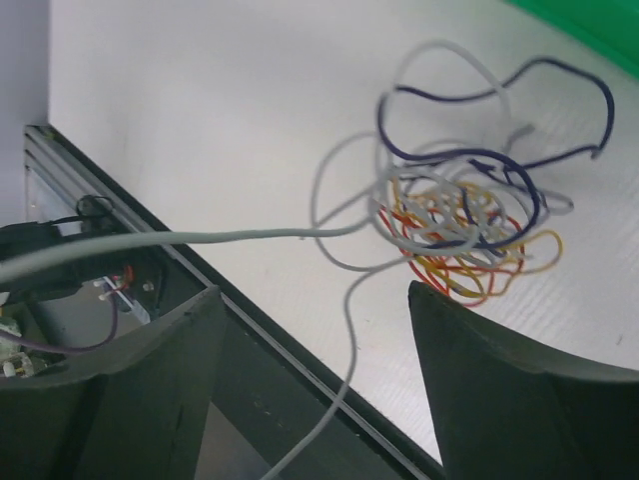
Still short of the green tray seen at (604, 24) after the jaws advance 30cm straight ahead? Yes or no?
No.
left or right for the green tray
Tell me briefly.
Right for the green tray.
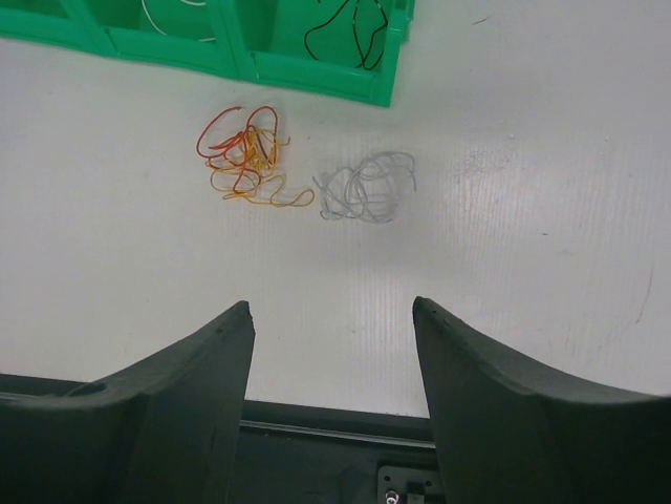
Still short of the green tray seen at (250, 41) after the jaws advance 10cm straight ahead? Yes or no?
Yes.
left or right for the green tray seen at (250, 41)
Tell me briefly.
Left for the green tray seen at (250, 41).
